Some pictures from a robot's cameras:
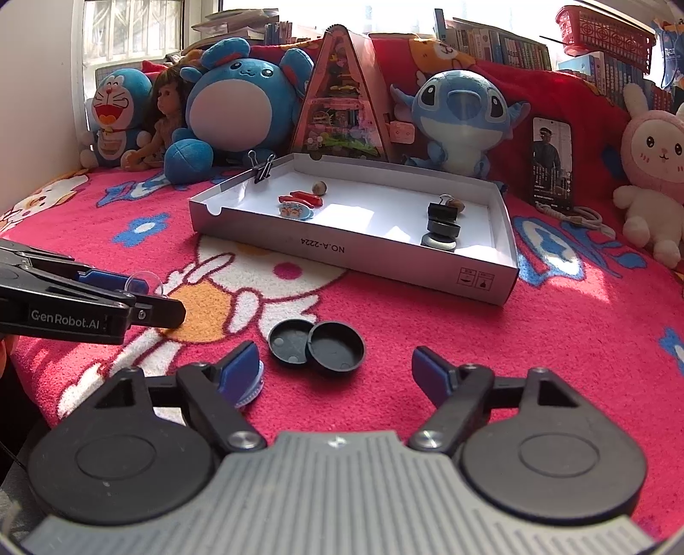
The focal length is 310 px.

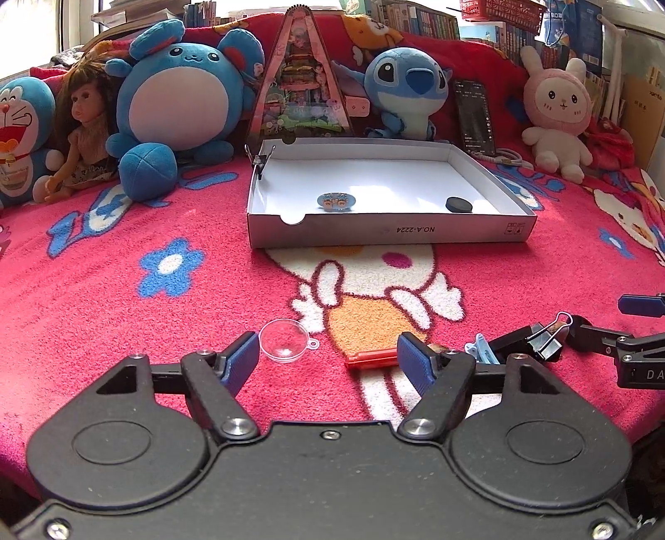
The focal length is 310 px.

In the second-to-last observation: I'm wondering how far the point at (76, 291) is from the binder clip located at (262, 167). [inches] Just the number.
12.4

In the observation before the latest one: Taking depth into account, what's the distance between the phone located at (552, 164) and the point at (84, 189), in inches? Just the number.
33.2

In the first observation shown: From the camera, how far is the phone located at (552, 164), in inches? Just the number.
16.2

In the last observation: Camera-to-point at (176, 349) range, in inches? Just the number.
7.2

